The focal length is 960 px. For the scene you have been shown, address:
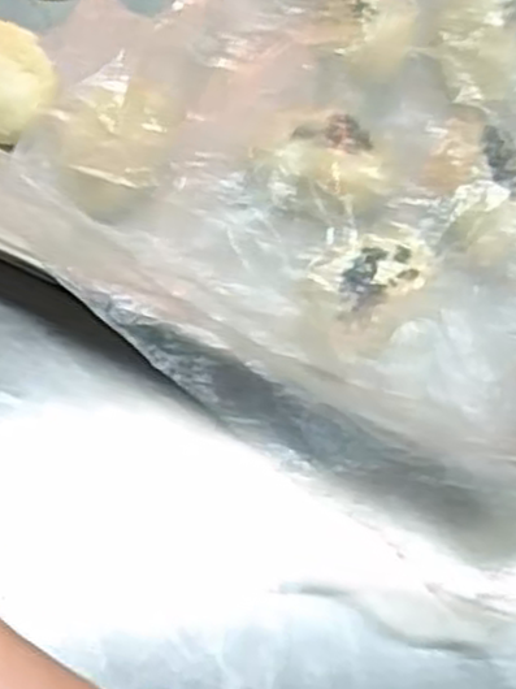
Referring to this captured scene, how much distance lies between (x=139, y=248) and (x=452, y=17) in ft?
0.86

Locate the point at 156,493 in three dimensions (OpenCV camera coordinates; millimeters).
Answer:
(-54, 78, 519)

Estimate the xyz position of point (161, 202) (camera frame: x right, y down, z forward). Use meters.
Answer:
(-0.048, -0.071, 0.475)

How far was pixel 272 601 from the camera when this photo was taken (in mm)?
511

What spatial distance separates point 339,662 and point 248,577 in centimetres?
6.0

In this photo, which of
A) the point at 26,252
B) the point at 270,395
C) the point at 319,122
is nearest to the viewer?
the point at 270,395

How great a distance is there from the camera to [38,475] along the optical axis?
0.52 m

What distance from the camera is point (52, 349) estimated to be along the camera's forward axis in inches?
20.63

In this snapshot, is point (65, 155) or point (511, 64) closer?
point (65, 155)

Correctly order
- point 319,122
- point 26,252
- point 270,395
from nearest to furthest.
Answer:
point 270,395
point 26,252
point 319,122

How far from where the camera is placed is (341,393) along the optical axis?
44.9 centimetres

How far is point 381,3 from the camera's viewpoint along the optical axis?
23.49 inches

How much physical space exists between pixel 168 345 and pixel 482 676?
222 mm

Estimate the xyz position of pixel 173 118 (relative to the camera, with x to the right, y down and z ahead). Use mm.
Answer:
(-47, -125, 527)

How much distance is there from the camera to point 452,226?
0.53 metres

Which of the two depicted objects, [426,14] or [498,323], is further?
[426,14]

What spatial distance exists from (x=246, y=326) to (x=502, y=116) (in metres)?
0.22

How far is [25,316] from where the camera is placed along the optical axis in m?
0.53

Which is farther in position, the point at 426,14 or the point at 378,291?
the point at 426,14

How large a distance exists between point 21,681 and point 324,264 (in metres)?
0.32

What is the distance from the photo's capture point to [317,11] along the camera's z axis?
59.9cm

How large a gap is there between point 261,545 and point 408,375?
4.81 inches

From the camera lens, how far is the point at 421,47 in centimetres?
58.0
